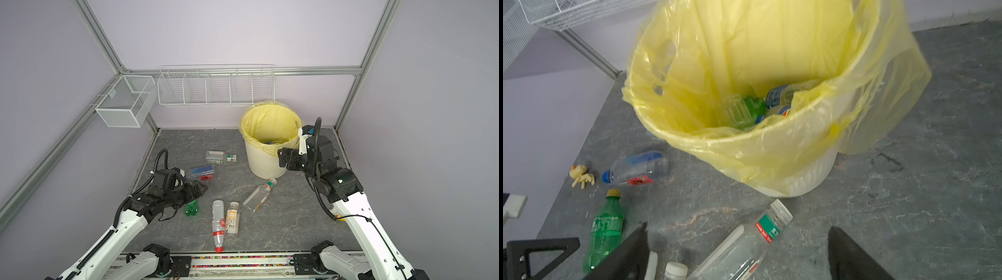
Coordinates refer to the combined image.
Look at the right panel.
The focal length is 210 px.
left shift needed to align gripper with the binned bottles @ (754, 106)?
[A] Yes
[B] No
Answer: [B]
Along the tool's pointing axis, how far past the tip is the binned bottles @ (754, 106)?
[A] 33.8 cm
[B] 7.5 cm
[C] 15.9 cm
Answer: [A]
